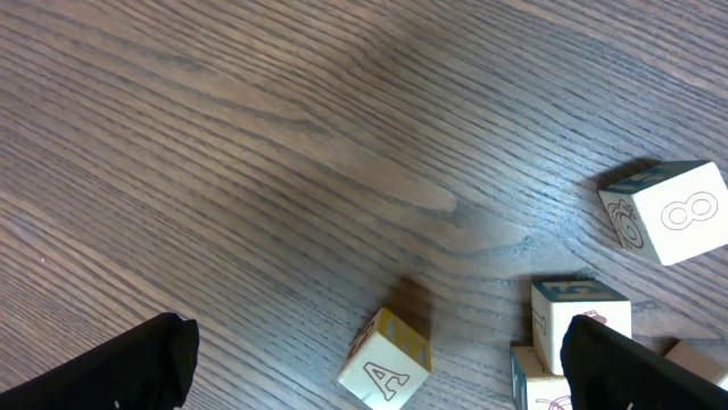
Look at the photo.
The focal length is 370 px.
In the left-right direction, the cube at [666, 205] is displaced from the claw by 0.113 m right.
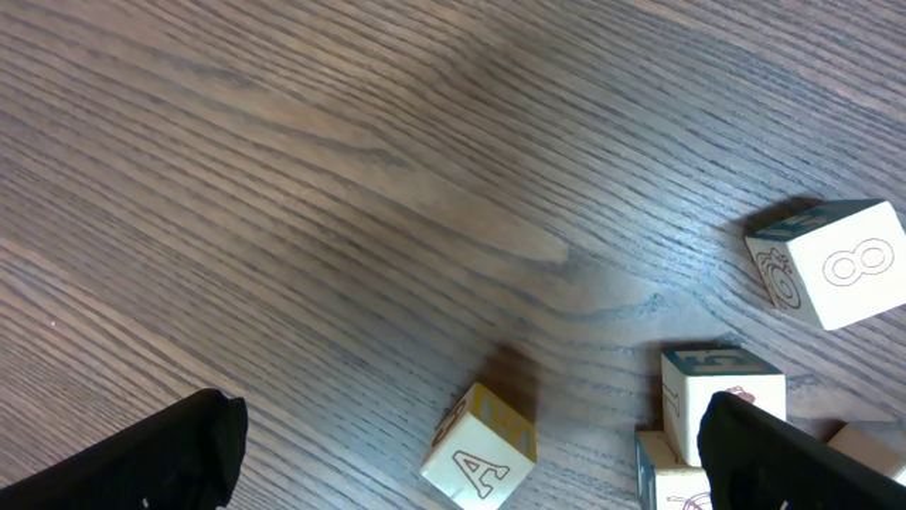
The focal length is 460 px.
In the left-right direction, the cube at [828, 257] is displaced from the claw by 0.113 m right.
